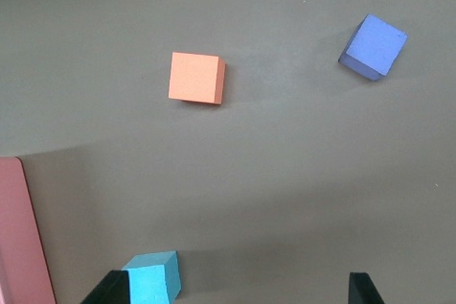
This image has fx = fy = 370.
- After flipping this image so left swaps with right, is the blue block seen at [373, 49] on the left or right?
- left
- If this photo were placed immediately to the left of another photo, would the blue block seen at [373, 49] be closer to the join than to this photo's outer edge?
- yes
- Is the pixel column number of the pink tray seen at [3, 282] higher than that of the image's centre column?
- no
